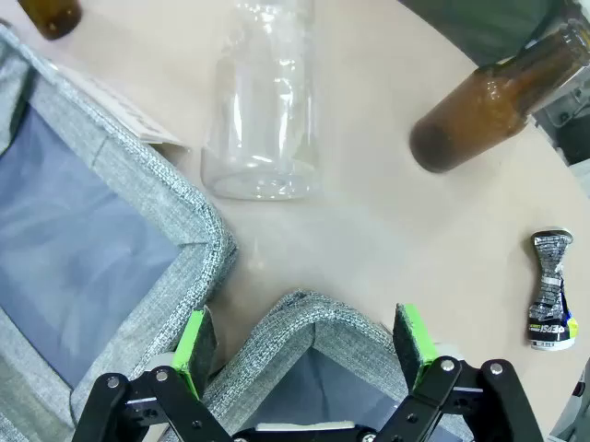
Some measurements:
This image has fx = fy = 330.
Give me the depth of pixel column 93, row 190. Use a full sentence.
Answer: Seen from the camera, pixel column 93, row 190 lies at a depth of 245 mm.
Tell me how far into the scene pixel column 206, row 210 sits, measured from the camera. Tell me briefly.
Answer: The camera depth at pixel column 206, row 210 is 168 mm.
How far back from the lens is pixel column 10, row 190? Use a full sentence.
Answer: Measured from the camera, pixel column 10, row 190 is 232 mm away.
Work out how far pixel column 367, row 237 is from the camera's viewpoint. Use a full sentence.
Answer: The distance from the camera to pixel column 367, row 237 is 278 mm.
